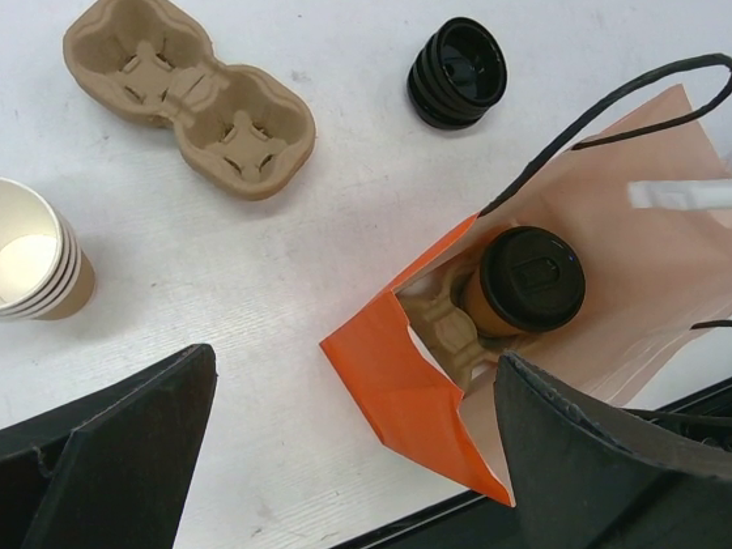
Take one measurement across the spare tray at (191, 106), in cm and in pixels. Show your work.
Real size ≈ 21.7 cm
Edge pixels: (82, 14), (297, 171)
Size in pixels = √((297 - 82)² + (171 - 14)²) = 266 px
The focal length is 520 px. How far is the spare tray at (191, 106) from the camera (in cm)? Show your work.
Distance = focal length × real size / size in pixels = 520 × 21.7 / 266 = 42.4 cm
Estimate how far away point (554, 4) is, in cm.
60.9
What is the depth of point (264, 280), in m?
0.48
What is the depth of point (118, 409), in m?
0.10
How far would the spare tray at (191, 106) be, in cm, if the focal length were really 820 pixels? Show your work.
Distance = focal length × real size / size in pixels = 820 × 21.7 / 266 = 66.9 cm
